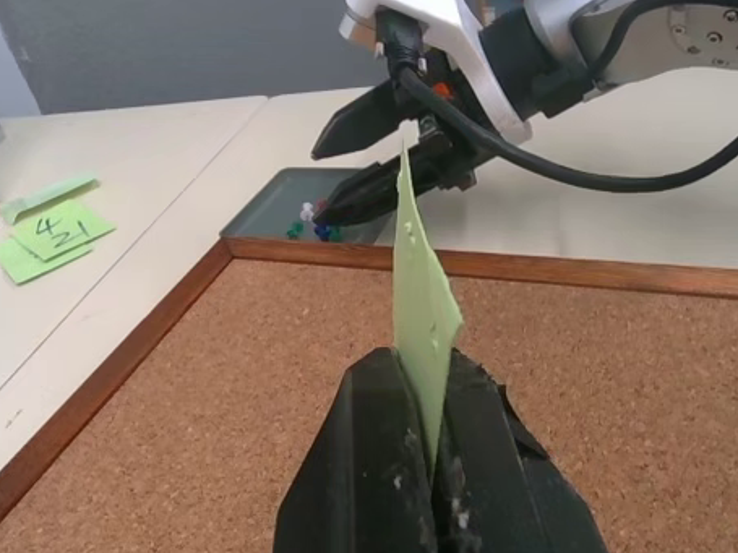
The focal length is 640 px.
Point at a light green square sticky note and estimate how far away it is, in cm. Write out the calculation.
Position in the image: (65, 226)
Edge pixels: (22, 244), (95, 213)
Size in pixels = sqrt((95 - 22)^2 + (244 - 213)^2) = 79 px
Physical size: about 5.4 cm
Depth = focal length * physical size / size in pixels = 640 * 5.4 / 79 = 43.7 cm
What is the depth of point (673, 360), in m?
0.231
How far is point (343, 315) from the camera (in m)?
0.289
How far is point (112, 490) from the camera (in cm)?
23.1
